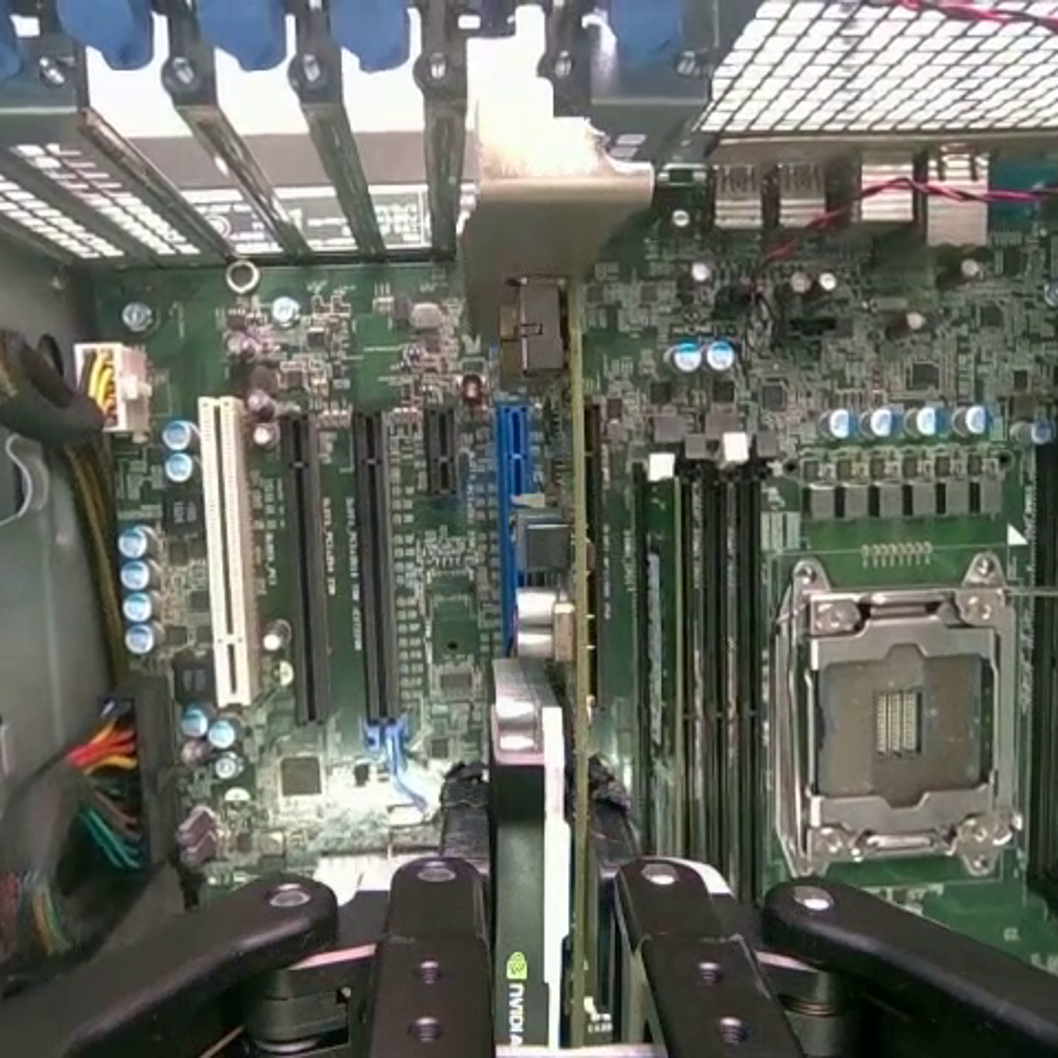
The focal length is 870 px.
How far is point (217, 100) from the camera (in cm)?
14.0
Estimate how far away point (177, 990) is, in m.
0.08
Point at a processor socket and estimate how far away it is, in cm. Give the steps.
Location: (895, 677)
Edge pixels: (892, 589), (897, 855)
Span in the image = √((897 - 892)² + (855 - 589)²) = 266 px
Real span ≈ 8.3 cm
Distance = focal length × real span / span in the image = 870 × 8.3 / 266 = 27.1 cm
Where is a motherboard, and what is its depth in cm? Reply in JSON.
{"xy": [871, 461], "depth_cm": 25.8}
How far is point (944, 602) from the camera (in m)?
0.26
